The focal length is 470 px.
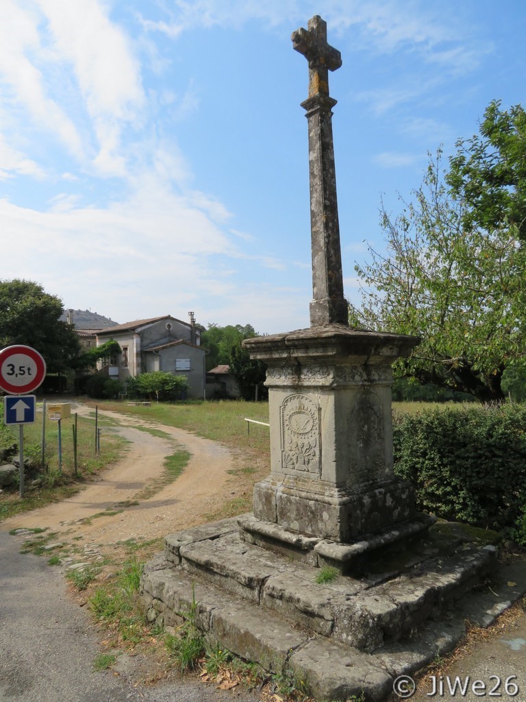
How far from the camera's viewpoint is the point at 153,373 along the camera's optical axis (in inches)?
1271

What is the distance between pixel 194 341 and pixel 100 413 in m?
17.9

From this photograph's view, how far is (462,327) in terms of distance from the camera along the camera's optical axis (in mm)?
6910

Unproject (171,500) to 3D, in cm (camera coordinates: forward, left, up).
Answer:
(773, 151, -247)

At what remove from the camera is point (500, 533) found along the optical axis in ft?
16.2

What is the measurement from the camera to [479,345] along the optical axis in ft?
21.0

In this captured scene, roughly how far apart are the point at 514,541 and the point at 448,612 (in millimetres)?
1980

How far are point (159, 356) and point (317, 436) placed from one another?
3208cm

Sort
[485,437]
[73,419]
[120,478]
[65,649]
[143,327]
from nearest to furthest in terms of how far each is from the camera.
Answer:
[65,649] → [485,437] → [120,478] → [73,419] → [143,327]

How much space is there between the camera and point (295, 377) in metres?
4.02

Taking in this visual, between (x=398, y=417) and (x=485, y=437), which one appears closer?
(x=485, y=437)

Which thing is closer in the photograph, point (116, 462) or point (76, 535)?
point (76, 535)

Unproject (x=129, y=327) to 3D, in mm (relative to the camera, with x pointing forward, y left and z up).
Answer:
(36375, 10411, 1837)

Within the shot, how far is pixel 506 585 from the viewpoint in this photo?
3.91 m

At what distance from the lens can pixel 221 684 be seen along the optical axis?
9.54 ft

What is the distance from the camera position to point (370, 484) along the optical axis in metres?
3.97

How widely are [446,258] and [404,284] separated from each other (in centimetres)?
111

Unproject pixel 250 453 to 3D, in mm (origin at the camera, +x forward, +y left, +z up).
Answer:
(12352, 335, -2703)

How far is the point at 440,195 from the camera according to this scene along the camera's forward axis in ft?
27.6

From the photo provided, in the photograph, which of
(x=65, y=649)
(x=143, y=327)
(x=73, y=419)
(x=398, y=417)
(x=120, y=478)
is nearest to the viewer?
(x=65, y=649)

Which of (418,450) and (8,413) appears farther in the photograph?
(8,413)

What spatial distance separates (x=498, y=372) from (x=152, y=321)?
1225 inches

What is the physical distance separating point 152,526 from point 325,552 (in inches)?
142
